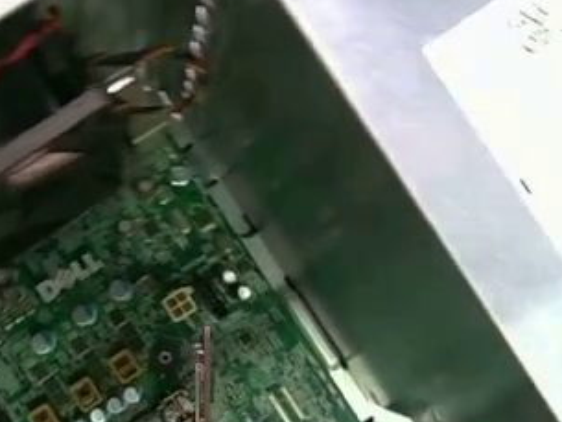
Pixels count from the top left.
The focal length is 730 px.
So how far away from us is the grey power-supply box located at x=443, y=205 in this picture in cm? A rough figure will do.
15
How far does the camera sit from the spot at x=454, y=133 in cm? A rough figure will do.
15
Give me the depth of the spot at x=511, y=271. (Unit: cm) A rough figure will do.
15
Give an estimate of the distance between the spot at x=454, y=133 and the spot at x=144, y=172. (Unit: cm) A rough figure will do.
16
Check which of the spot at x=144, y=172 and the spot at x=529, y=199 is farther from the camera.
spot at x=144, y=172
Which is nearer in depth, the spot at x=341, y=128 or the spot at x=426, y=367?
spot at x=341, y=128
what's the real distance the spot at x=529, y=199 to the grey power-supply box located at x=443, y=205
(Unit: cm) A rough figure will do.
2
